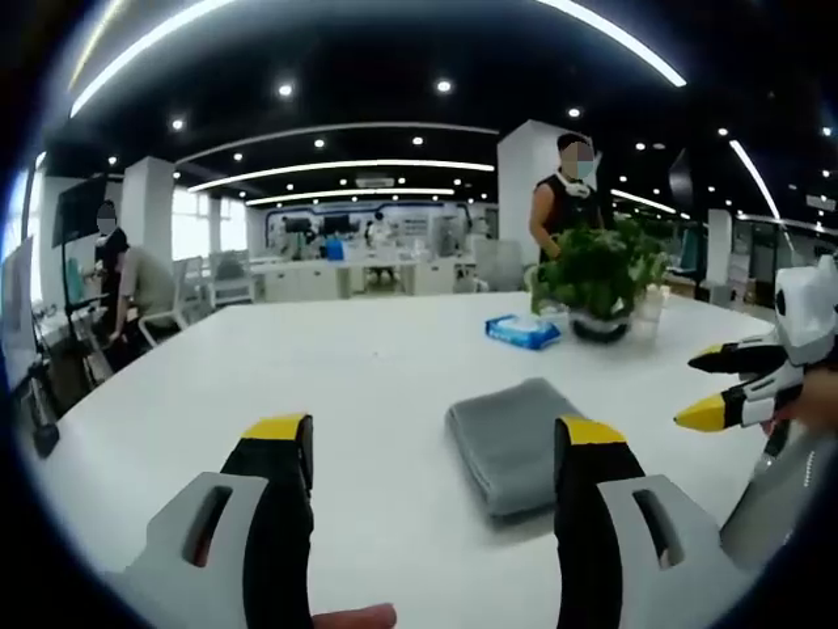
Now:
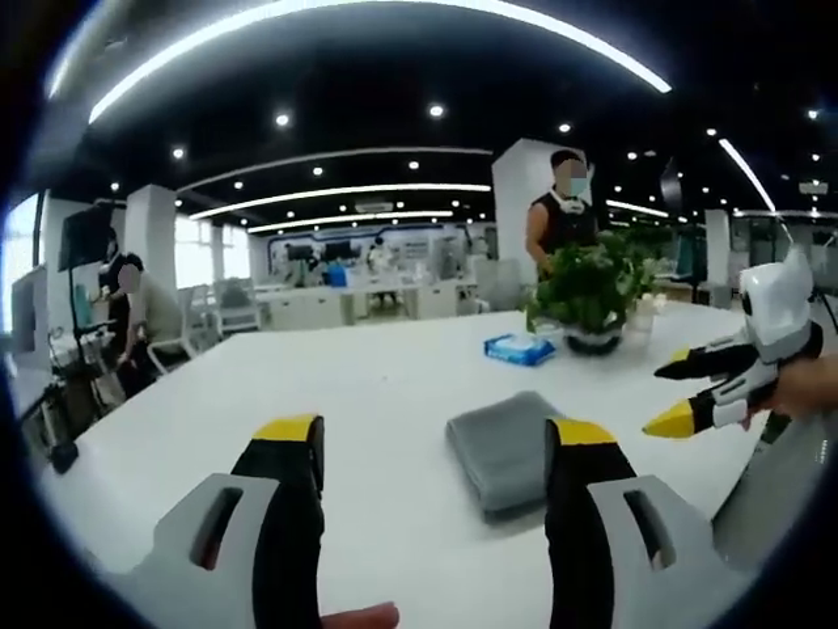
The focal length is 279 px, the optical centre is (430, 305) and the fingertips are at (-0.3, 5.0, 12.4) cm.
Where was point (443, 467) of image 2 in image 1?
[442, 456]
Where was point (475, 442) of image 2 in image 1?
[479, 432]
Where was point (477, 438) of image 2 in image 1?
[480, 427]
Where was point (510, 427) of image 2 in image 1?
[515, 416]
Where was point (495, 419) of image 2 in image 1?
[500, 407]
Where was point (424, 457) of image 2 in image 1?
[422, 446]
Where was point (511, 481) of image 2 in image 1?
[521, 482]
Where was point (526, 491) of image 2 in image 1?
[537, 494]
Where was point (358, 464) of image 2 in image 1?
[349, 451]
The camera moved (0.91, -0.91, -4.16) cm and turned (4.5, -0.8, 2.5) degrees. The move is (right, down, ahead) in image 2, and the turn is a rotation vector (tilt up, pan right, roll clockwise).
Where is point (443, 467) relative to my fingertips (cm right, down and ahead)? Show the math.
Match in image 1: (442, 456)
Lens distortion: too large to triangulate
Depth by eye ≈ 31.3 cm
Right of the camera ≈ 1.7 cm
Down from the camera ≈ 20.7 cm
Offset = (right, down, depth) - fingertips = (1.7, 20.7, 31.3) - (-0.3, 5.0, 12.4) = (2.0, 15.7, 18.9) cm
Is that point where the fingertips would close? no
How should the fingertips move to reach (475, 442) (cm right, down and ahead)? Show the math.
Match in image 1: (479, 432)
Lens distortion: small
Corrected for the turn = (479, 432) rotated by (-4.5, 0.8, -2.5) degrees = (491, 457)
Disparity in x = 491 - 475 = 16 px
Pixels from centre = 491 - 430 = 61 px
Depth = (focal length · move right - pixels from centre · move ahead) / disparity = (279 · 0.91 - 61 · (-4.16)) / 16 = (253.89 - (-253.76)) / 16 = 507.65 / 16 = 31.7 cm
Right of the camera ≈ 5.8 cm
Down from the camera ≈ 17.1 cm
Offset = (right, down, depth) - fingertips = (5.8, 17.1, 31.7) - (-0.3, 5.0, 12.4) = (6.1, 12.1, 19.3) cm
Is that point where the fingertips would close? no
